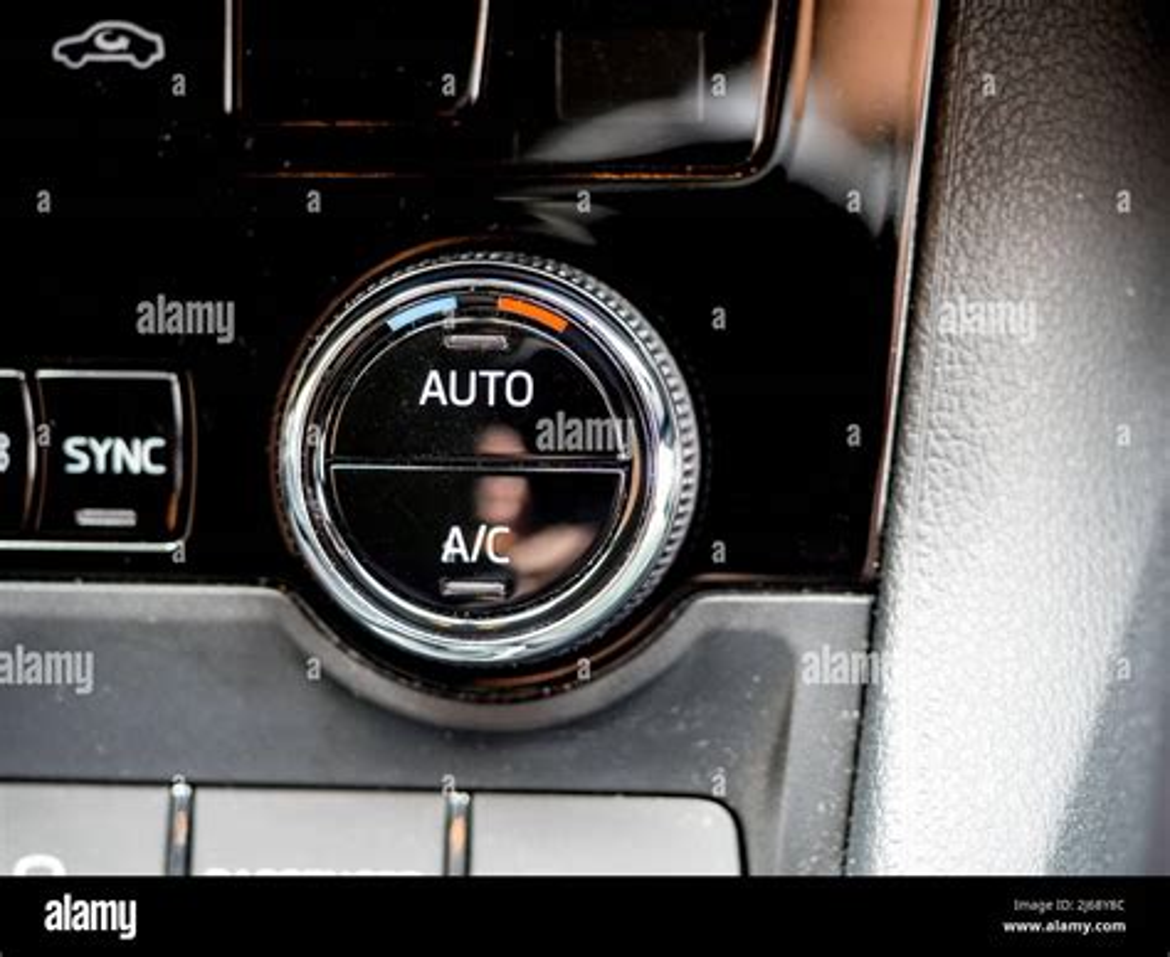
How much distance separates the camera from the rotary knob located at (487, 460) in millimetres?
About 254 mm
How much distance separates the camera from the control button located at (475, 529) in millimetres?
About 256 mm
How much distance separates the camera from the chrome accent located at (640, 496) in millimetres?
About 257 mm
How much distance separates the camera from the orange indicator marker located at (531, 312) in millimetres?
About 256 mm
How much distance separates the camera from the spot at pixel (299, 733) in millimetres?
About 269 mm
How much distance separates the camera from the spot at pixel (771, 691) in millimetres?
About 267 mm
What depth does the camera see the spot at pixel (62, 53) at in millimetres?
About 256 mm
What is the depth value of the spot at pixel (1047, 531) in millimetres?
About 261 mm
